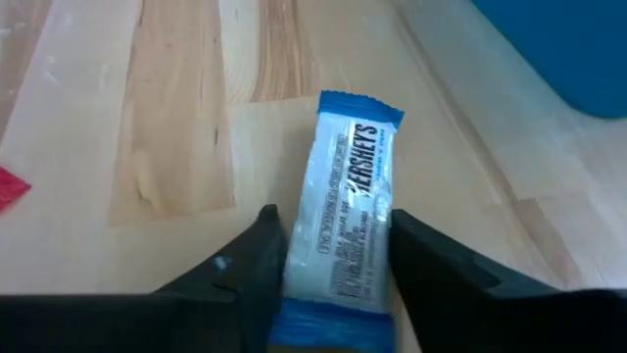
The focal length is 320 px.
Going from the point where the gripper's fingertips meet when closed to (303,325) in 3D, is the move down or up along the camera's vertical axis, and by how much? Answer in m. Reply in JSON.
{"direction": "down", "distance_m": 0.020}

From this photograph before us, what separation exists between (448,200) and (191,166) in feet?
0.281

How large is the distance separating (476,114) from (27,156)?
160mm

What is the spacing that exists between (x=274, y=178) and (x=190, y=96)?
4.8 cm

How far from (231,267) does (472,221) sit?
77 mm

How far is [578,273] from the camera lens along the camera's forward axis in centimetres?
9.6

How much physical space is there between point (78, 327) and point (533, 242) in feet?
0.379

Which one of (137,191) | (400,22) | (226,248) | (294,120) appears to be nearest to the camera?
(226,248)

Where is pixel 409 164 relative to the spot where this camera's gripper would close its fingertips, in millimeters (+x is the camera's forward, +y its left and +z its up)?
(2, -23, 22)

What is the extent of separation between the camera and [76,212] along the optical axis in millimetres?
91

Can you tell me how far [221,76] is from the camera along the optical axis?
12.6 centimetres

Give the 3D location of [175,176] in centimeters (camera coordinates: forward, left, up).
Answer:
(10.2, 4.4, -0.1)

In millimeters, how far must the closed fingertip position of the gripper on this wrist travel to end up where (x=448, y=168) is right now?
43

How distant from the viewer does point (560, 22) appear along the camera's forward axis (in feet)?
0.447

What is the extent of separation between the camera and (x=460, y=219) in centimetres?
10.2

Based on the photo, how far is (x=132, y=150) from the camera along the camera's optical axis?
106 millimetres

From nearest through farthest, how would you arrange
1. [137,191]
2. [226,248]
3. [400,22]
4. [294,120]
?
[226,248]
[137,191]
[294,120]
[400,22]

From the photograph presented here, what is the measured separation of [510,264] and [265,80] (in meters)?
0.106

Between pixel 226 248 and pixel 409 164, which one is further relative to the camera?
pixel 409 164

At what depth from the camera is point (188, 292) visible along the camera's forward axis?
5.5 cm

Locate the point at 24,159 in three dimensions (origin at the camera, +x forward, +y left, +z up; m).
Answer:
(0.103, 0.094, 0.005)

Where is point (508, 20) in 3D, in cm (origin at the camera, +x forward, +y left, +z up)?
(15.4, -9.6, 7.6)

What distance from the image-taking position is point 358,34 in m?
0.143

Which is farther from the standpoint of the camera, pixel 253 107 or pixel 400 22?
pixel 400 22

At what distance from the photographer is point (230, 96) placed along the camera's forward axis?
4.76 inches

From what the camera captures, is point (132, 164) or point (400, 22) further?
point (400, 22)

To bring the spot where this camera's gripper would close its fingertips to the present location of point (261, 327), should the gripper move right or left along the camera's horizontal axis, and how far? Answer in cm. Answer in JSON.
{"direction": "left", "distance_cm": 2.3}
